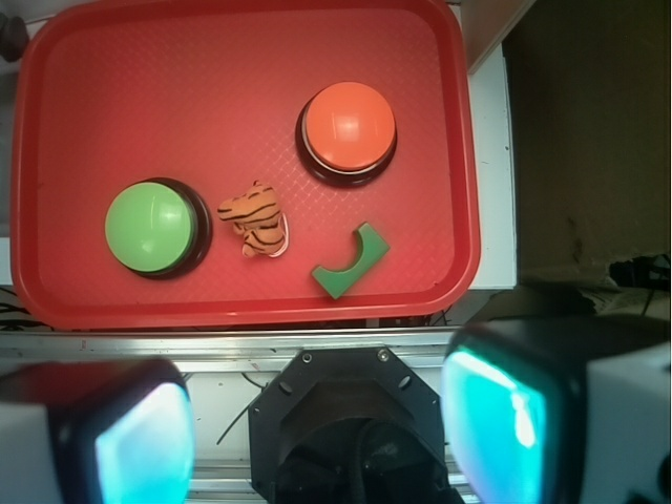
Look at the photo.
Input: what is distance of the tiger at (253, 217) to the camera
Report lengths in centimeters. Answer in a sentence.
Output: Measured from the camera, the tiger at (253, 217) is 26.5 centimeters away.
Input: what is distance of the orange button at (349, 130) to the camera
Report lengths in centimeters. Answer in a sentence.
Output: The distance between the lens and the orange button at (349, 130) is 26.7 centimeters.
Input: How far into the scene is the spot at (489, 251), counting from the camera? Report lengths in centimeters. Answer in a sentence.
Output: The estimated depth of the spot at (489, 251) from the camera is 31.3 centimeters.
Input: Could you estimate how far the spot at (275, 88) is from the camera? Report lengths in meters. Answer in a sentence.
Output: The distance from the camera to the spot at (275, 88) is 0.308 meters.
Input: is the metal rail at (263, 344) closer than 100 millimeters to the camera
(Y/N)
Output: N
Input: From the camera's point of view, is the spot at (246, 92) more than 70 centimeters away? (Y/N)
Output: N
